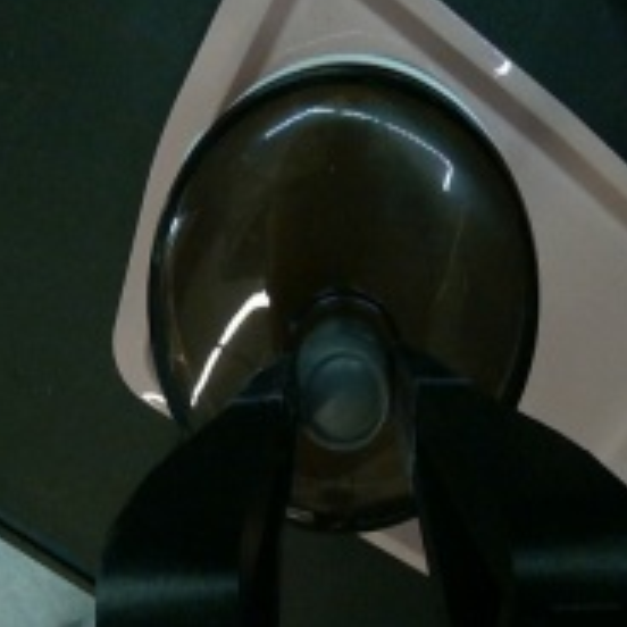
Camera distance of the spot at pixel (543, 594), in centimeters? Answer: 7.0 cm
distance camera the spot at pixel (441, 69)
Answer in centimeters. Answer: 18.9 cm
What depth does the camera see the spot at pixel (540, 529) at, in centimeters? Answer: 7.2 cm
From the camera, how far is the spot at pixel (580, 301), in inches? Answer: 8.5 in
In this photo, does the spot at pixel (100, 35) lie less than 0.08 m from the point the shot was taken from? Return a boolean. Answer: false
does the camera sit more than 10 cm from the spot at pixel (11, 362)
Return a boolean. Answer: true
